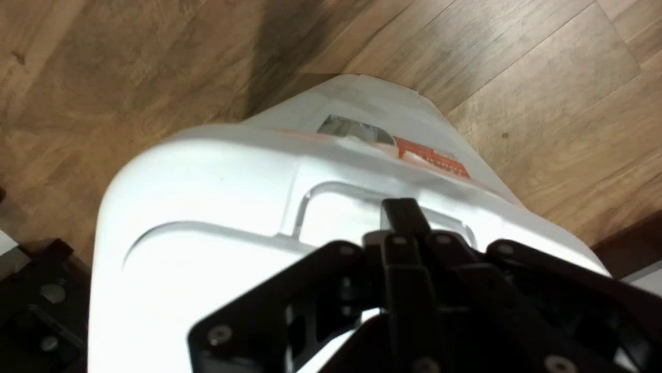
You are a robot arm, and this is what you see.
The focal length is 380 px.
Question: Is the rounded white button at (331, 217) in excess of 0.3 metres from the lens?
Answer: no

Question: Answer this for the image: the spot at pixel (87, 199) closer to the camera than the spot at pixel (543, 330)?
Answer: no

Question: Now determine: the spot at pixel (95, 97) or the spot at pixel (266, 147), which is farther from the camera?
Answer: the spot at pixel (95, 97)

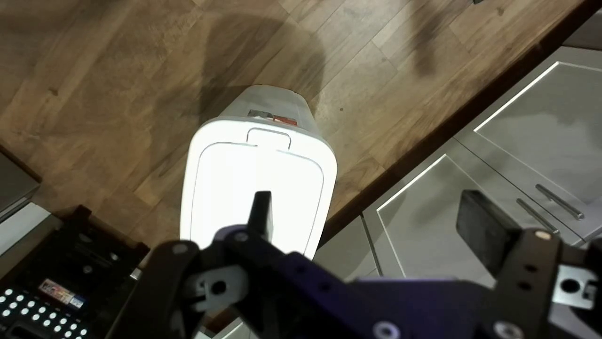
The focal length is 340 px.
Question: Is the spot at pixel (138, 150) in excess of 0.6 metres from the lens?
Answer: yes

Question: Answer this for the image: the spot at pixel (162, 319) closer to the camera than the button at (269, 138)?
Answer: yes

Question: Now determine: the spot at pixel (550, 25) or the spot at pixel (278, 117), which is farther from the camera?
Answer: the spot at pixel (550, 25)

